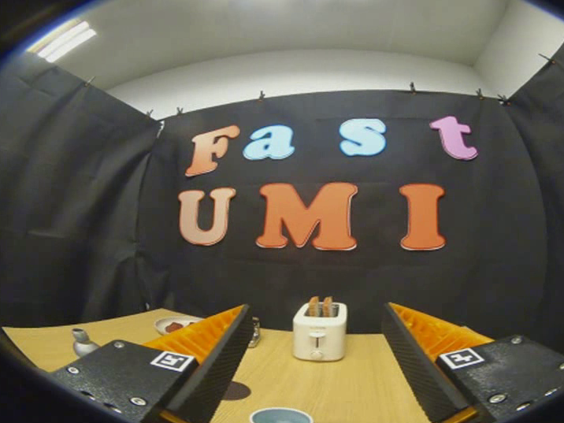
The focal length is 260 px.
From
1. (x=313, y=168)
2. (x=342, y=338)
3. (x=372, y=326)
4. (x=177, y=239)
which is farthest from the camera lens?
(x=177, y=239)

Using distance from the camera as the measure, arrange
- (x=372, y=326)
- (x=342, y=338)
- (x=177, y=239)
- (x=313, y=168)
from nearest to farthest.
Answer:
(x=342, y=338) → (x=372, y=326) → (x=313, y=168) → (x=177, y=239)

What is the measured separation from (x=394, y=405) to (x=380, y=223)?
2.279 feet

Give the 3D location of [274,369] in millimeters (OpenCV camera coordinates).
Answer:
(-31, 454, 537)

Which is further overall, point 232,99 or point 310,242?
point 232,99

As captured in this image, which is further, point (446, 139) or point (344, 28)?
point (344, 28)

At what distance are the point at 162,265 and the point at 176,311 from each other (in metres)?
0.30

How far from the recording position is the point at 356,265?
882 millimetres

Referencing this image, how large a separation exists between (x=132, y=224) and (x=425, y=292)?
1.52m

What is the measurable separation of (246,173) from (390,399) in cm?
108.5

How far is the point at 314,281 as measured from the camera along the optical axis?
3.048 ft

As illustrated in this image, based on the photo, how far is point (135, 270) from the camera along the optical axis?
4.255 feet

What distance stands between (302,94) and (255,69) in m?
0.59

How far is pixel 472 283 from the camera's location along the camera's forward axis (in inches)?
28.04

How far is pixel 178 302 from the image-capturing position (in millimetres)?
1201

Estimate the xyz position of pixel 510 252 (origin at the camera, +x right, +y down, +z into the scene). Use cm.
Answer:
(85.3, 17.2, 67.4)

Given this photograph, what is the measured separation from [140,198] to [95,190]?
32.4cm

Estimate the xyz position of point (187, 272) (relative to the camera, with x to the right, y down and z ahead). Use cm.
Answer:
(-48.3, 34.2, 120.5)

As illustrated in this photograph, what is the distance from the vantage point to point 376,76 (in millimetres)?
1282

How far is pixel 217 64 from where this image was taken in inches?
62.72

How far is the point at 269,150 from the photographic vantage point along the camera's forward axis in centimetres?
112.9

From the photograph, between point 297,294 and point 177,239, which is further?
point 177,239

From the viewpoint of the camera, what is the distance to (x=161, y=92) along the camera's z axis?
1718mm
